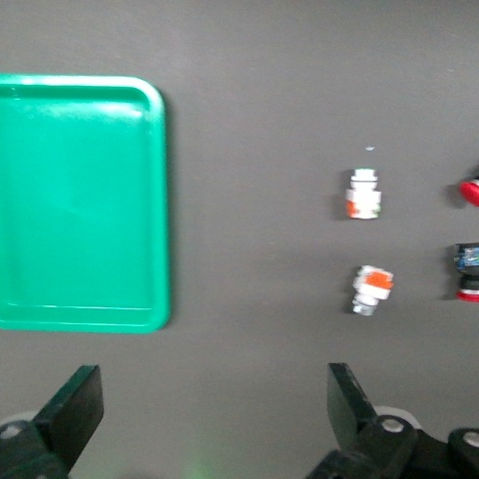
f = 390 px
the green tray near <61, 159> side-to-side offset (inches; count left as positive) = 8.8
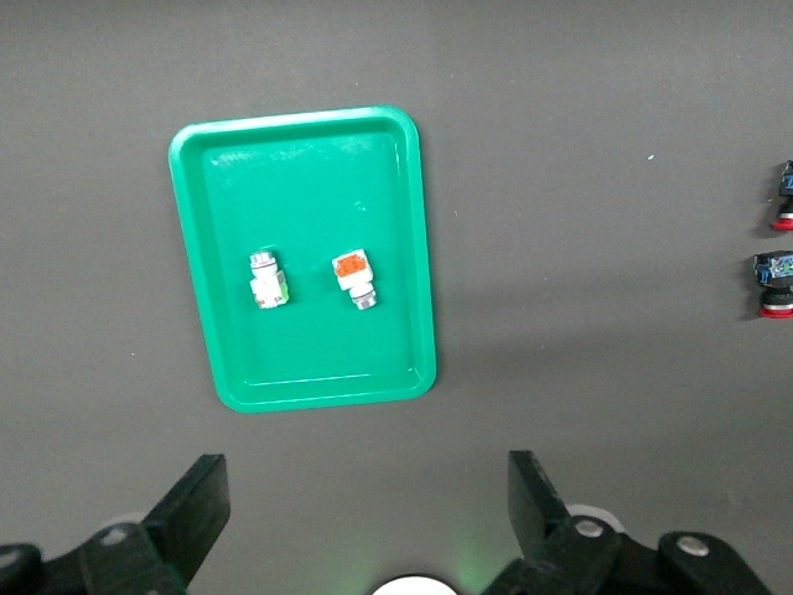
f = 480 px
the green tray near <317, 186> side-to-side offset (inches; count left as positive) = 3.2
